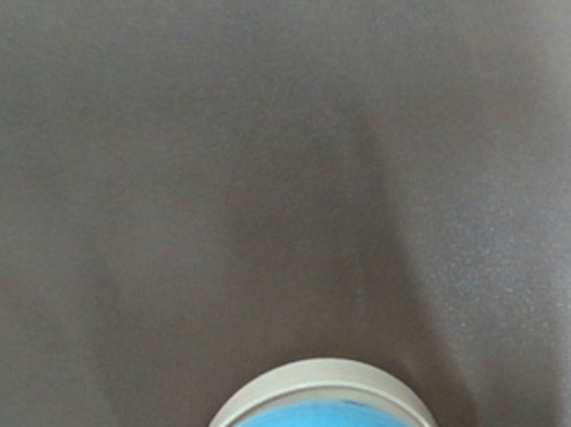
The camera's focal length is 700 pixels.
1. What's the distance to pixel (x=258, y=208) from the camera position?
0.152m
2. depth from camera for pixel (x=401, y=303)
0.149m
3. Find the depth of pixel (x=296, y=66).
0.149m
